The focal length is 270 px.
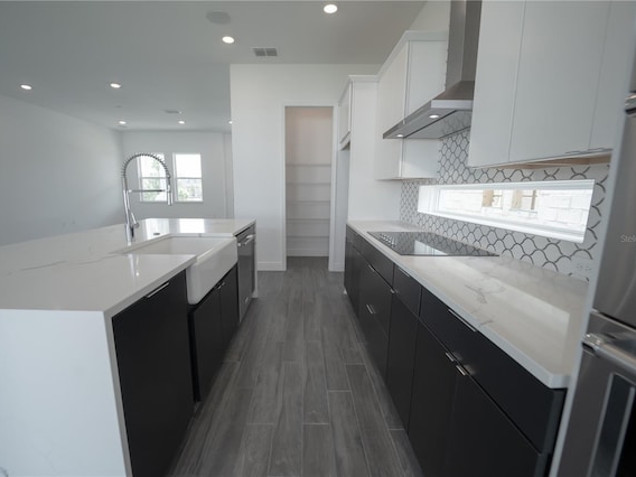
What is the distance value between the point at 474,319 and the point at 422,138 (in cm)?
198

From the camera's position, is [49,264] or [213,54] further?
[213,54]

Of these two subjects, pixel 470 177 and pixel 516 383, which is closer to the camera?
pixel 516 383

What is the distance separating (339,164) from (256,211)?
4.92 ft

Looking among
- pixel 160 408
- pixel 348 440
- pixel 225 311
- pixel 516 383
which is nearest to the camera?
pixel 516 383

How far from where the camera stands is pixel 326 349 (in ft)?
7.44

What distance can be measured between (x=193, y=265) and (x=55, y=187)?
7.57 meters

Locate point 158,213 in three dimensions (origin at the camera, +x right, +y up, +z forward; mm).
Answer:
(-5397, 846, 8683)

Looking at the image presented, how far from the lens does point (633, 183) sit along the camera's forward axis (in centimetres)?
48

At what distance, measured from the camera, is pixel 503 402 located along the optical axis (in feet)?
2.41

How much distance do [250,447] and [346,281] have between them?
2.07 m

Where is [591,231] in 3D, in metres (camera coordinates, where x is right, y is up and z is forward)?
(1.12, 0.03, 1.18)

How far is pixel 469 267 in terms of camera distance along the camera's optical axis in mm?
1388

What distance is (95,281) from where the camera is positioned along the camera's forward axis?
37.6 inches

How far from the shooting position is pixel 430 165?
2452mm

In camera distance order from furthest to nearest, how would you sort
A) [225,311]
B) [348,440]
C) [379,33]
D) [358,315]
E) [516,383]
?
1. [379,33]
2. [358,315]
3. [225,311]
4. [348,440]
5. [516,383]

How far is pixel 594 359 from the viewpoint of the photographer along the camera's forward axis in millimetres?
533

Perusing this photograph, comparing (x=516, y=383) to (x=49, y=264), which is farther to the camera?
(x=49, y=264)

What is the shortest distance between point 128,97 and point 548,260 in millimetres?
6901

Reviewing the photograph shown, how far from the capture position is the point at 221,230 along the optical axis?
7.51 ft

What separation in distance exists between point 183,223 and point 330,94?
292cm

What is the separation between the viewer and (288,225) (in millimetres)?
5385

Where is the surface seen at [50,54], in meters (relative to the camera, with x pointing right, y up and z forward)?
(-3.66, 2.52, 3.44)
